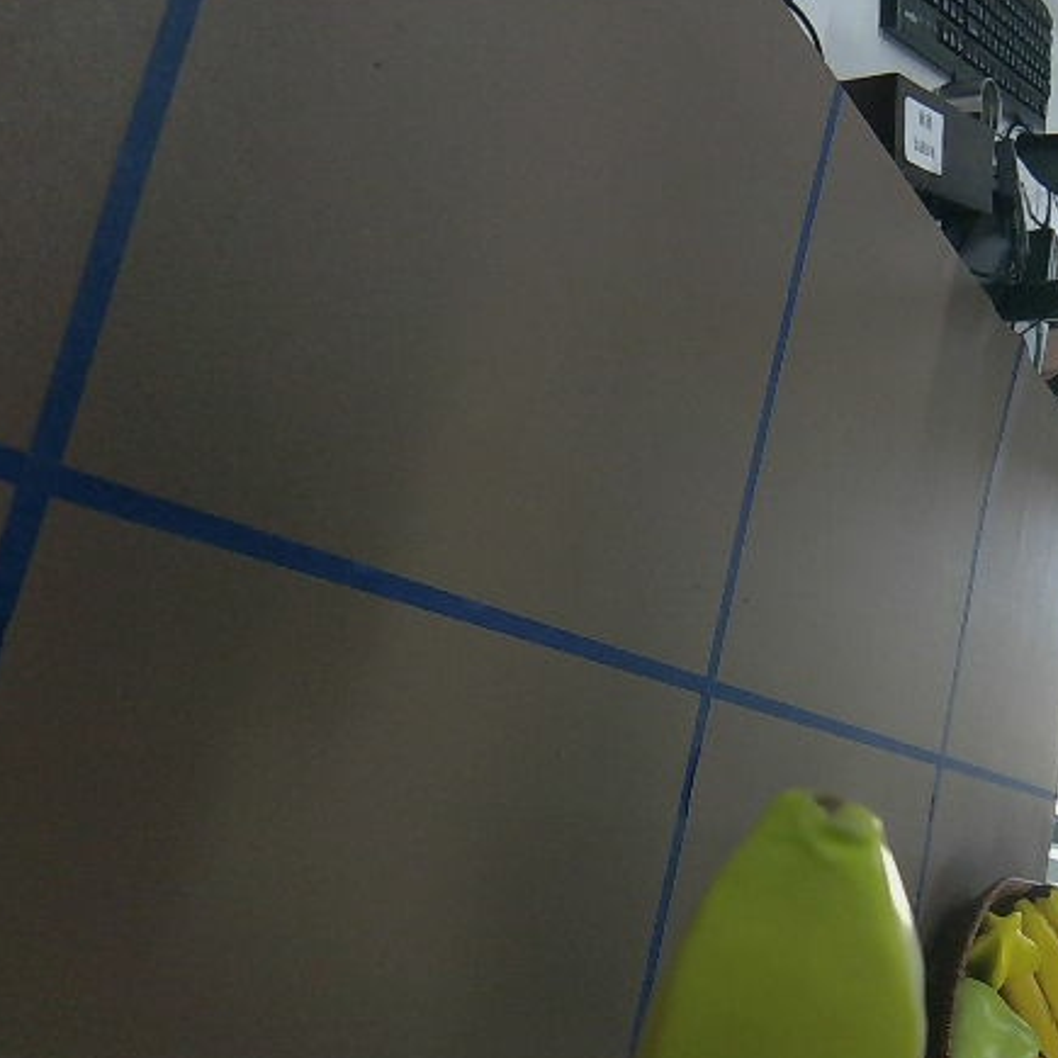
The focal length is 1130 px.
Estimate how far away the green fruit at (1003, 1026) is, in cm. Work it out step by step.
Real size ≈ 6.4 cm
Opposite edges: (954, 1026), (1030, 1026)
Apparent size = 1030 - 954 = 76 px
Distance = focal length · real size / apparent size = 1130 · 6.4 / 76 = 95.2 cm
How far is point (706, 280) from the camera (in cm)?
61.8
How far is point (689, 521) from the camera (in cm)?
62.4
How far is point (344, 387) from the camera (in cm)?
42.4
